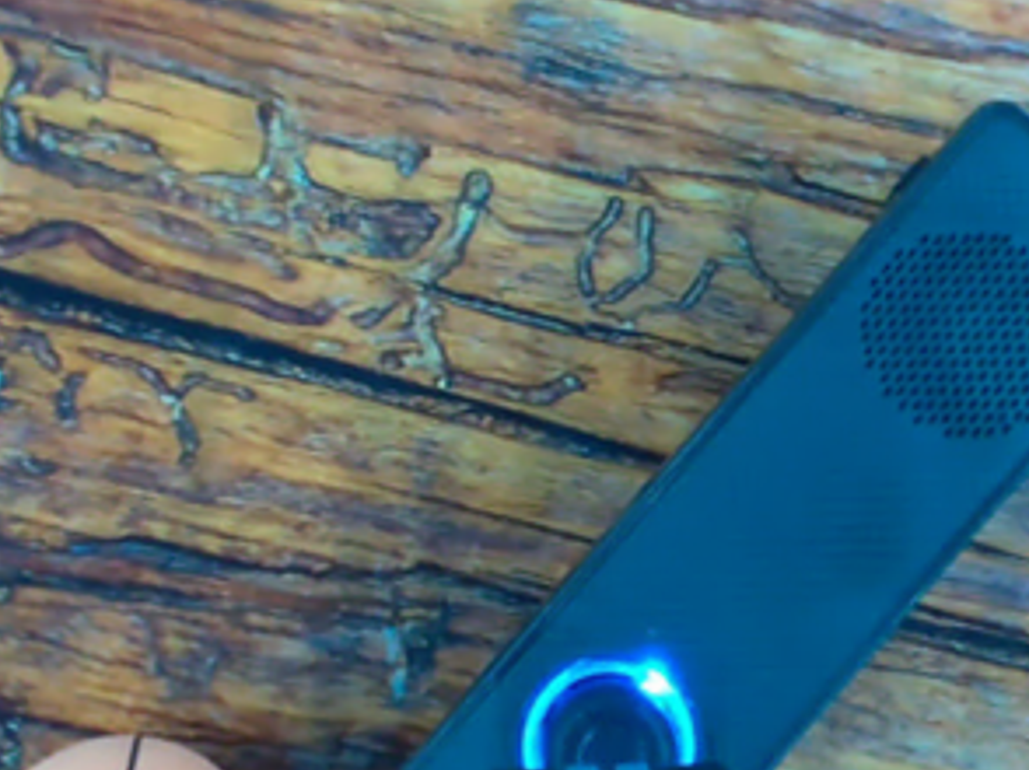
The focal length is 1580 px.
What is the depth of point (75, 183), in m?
0.37
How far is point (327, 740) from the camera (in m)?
0.38
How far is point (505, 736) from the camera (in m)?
0.33
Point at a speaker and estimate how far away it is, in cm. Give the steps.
Position in the image: (1013, 278)
Endpoints: (671, 459), (881, 639)
Apparent span = sqrt((881 - 671)**2 + (639 - 459)**2) = 277 px
Real span ~ 5.8 cm
Depth = focal length * real span / apparent span = 1580 * 5.8 / 277 = 33.1 cm
